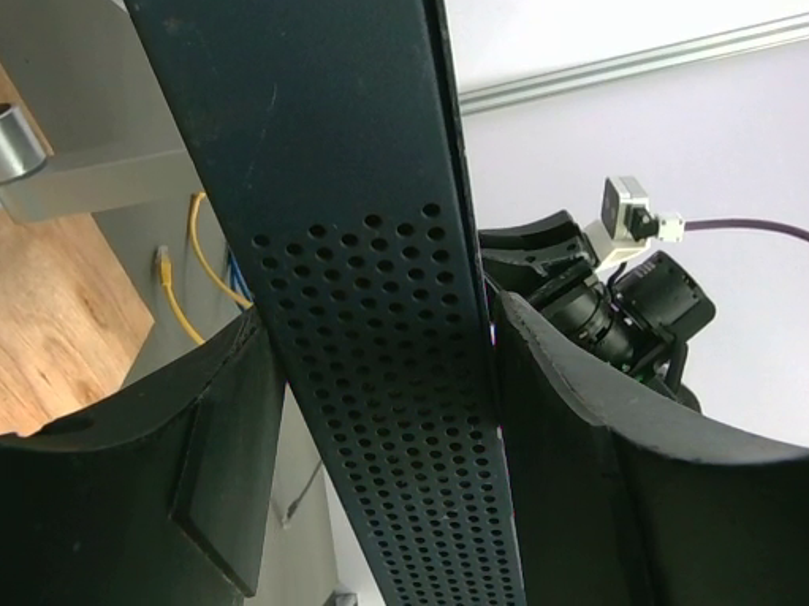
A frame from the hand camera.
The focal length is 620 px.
Only counting the approach direction, the wooden board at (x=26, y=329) is forward of the fingertip plane by 126 millimeters.
Compared with the jaws, the wooden board is off to the left.
